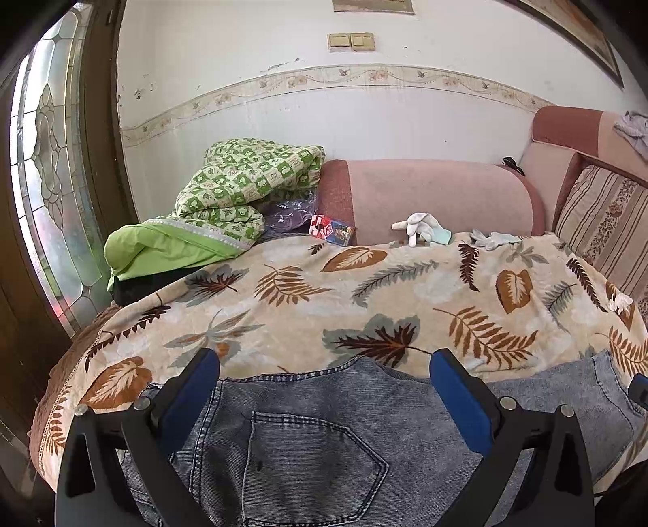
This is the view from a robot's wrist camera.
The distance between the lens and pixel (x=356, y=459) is 182 mm.
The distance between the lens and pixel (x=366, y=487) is 156 mm.
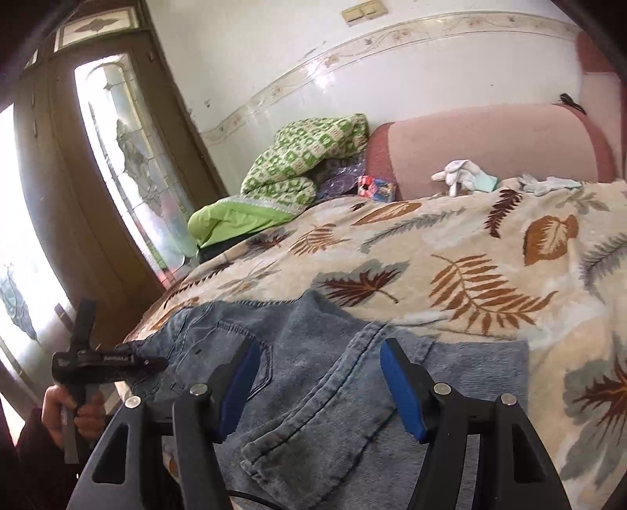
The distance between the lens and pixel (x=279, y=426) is 164 mm.
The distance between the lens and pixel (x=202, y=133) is 1070 mm.
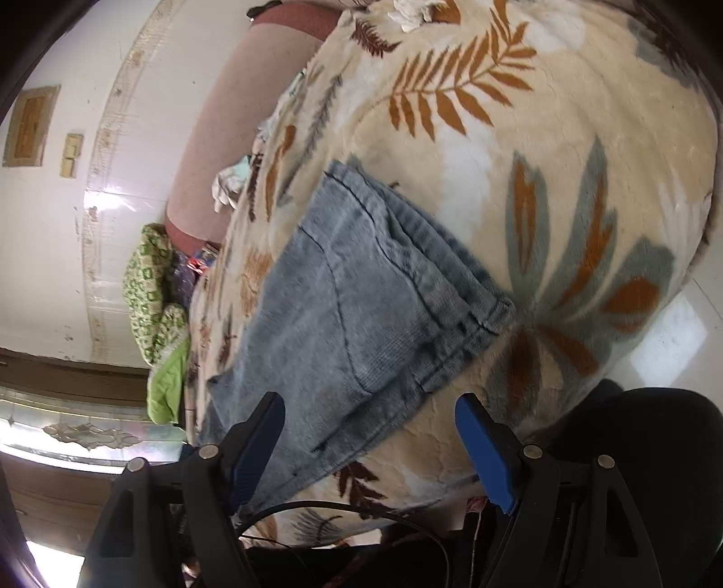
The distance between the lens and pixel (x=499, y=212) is 125 mm.
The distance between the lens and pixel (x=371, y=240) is 169 mm.
